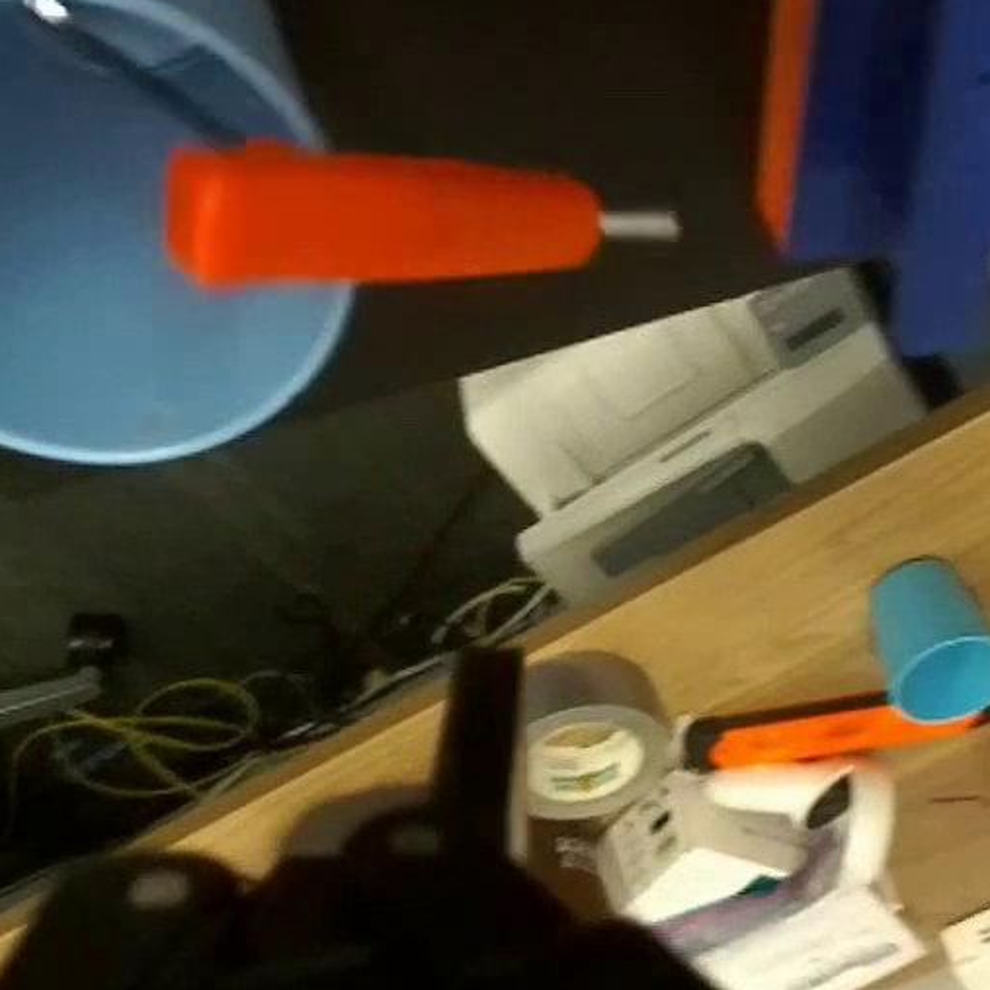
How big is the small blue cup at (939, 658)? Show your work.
Real span ≈ 10.0 cm
Edge pixels: (882, 579), (978, 712)
Span in pixels = √((978 − 882)² + (712 − 579)²) = 164 px
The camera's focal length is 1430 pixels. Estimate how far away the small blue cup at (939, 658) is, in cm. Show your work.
Distance from the camera = focal length × real span / span in pixels = 1430 × 10.0 / 164 = 87.2 cm
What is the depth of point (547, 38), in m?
0.368
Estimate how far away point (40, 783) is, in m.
1.877
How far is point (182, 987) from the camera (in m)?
0.099
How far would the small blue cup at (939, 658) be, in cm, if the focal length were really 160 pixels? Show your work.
Distance from the camera = focal length × real span / span in pixels = 160 × 10.0 / 164 = 9.8 cm
